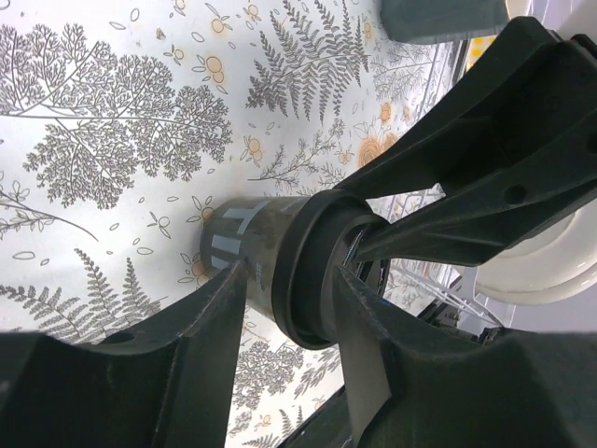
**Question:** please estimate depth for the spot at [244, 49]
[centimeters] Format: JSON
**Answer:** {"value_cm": 24.9}

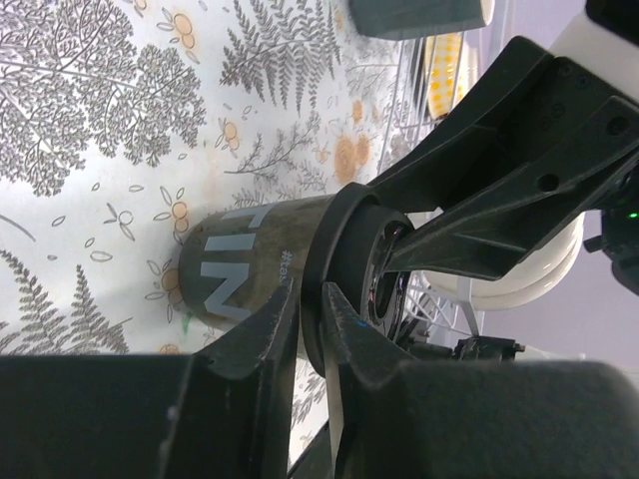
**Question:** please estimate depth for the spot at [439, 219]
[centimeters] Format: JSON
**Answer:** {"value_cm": 18.2}

